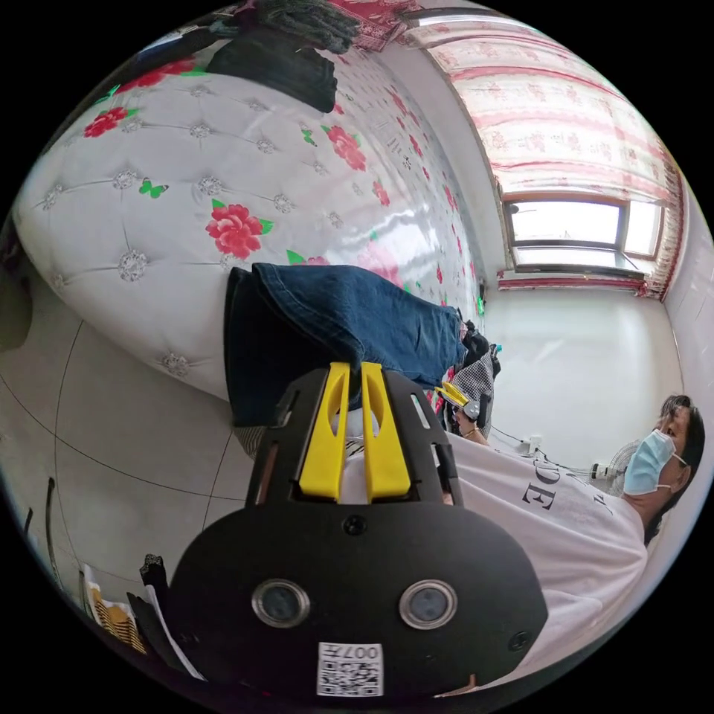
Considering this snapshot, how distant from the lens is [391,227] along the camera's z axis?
54.6cm

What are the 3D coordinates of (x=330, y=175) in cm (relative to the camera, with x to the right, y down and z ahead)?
(-6.6, -40.7, 34.6)

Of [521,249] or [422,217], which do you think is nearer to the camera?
[422,217]

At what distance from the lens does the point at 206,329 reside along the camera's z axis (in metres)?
0.209

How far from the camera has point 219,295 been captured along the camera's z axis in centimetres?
21.7

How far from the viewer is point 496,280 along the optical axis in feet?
7.203

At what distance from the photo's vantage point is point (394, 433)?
79mm

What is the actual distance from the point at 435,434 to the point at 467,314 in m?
1.678

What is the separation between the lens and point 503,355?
2008 mm

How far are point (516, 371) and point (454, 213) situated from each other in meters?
1.659

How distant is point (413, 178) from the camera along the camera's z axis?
70.3 cm

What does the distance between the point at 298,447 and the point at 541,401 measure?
239.2cm

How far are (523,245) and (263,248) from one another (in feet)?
9.462

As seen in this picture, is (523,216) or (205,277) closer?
(205,277)

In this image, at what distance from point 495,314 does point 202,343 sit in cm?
279.6

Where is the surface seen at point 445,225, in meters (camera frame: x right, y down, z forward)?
(0.524, -0.842, 1.066)

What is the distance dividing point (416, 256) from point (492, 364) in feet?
2.890

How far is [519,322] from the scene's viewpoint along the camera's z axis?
79.34 inches

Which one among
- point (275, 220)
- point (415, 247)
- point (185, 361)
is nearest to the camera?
point (185, 361)

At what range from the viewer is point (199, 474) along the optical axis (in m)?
0.801

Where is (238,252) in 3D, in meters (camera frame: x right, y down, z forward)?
(-0.165, -0.148, 0.230)

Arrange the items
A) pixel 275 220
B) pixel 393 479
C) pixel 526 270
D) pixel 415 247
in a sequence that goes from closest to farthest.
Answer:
1. pixel 393 479
2. pixel 275 220
3. pixel 415 247
4. pixel 526 270
